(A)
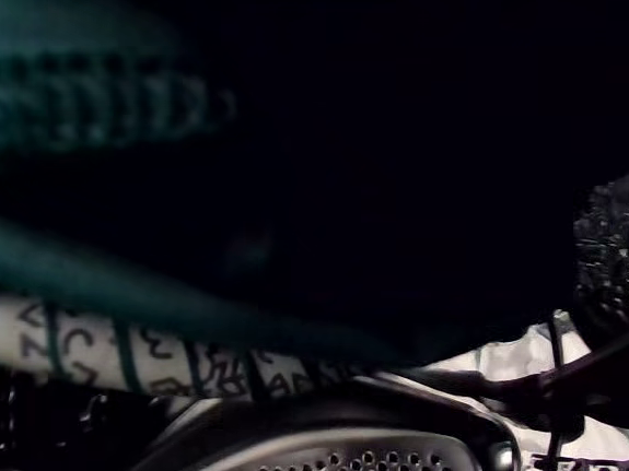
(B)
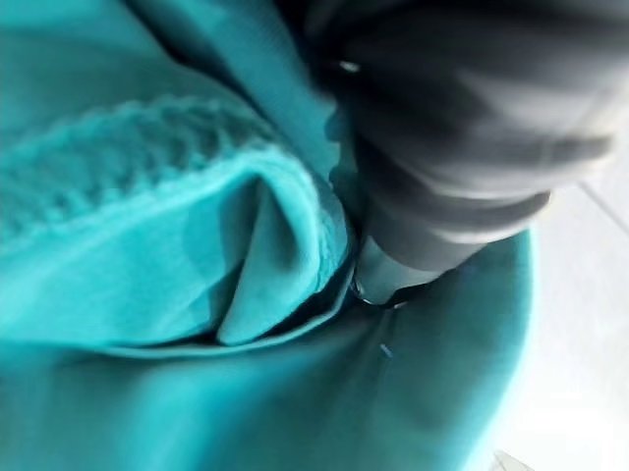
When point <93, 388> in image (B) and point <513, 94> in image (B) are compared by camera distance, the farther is point <93, 388> in image (B).
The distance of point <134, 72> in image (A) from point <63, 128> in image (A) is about 11 mm.
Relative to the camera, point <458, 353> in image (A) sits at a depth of 73 mm.
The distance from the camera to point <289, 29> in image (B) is 69 mm.
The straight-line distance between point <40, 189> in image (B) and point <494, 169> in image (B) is 152 mm.
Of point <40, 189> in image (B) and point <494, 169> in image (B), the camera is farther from point <40, 189> in image (B).
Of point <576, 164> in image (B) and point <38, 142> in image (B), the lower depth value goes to point <576, 164> in image (B).
